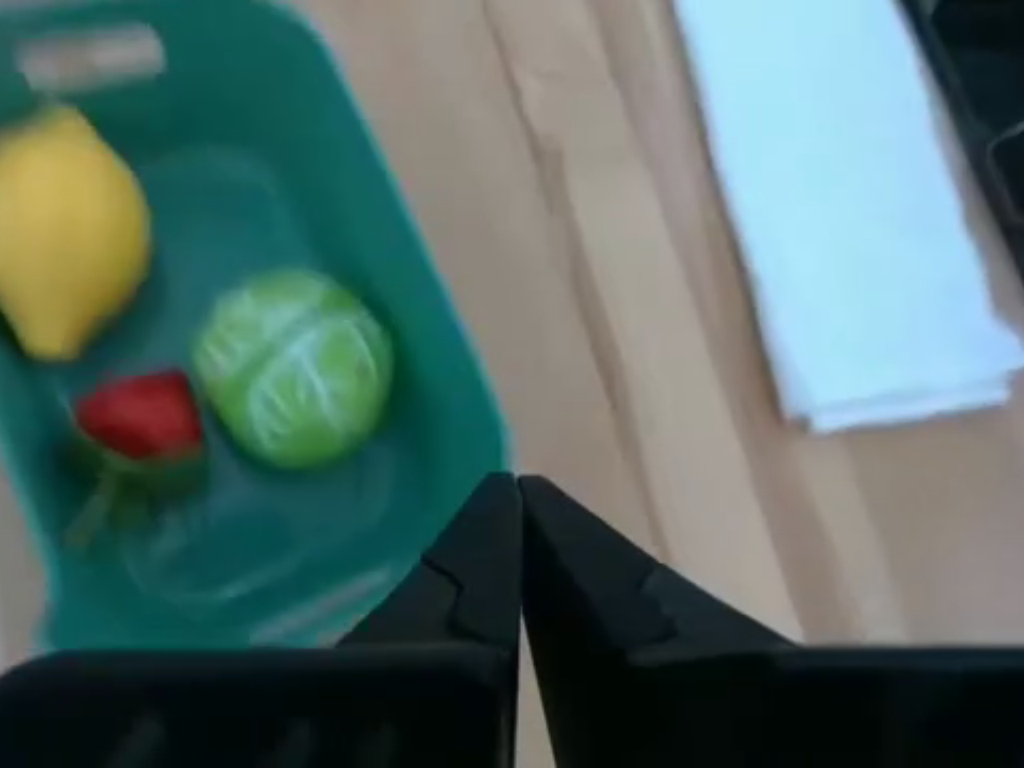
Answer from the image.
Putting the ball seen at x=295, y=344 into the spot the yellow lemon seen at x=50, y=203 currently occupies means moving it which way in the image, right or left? left
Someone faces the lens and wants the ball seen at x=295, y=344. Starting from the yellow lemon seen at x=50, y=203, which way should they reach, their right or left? left
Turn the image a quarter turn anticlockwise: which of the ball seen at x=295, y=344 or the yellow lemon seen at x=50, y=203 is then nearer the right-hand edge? the ball
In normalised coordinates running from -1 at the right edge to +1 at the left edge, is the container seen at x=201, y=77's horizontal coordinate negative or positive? positive
